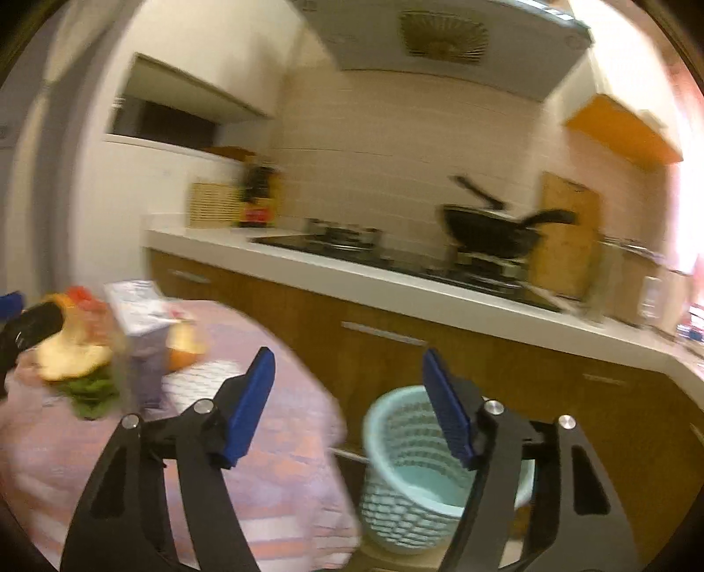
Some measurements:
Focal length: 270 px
Input: Which is farther out, the point at x=398, y=209 or the point at x=128, y=181? Tell me briefly.
Output: The farther one is the point at x=398, y=209.
Input: depth from camera for the point at x=434, y=495
Tell me briefly.
Output: Around 423 millimeters.
Input: Tell me the distance between the camera and the point at x=140, y=219. Tell me briefly.
Output: The point at x=140, y=219 sits about 572 millimeters away.
Input: camera to the point at x=433, y=63 distance pls
Tell me briefly.
Output: Depth: 716 millimeters.
Input: How far away does the point at x=177, y=125 sit from the point where this was shot? Tell me briefly.
Output: It's 846 millimeters away.
Input: Can you tell if the point at x=363, y=92 is more than 700 millimeters away from the camera?
Output: yes
Input: If I drew a straight line from the point at x=434, y=495 to the point at x=177, y=125, how long would it be? Tell me briefly.
Output: Roughly 1540 millimeters.
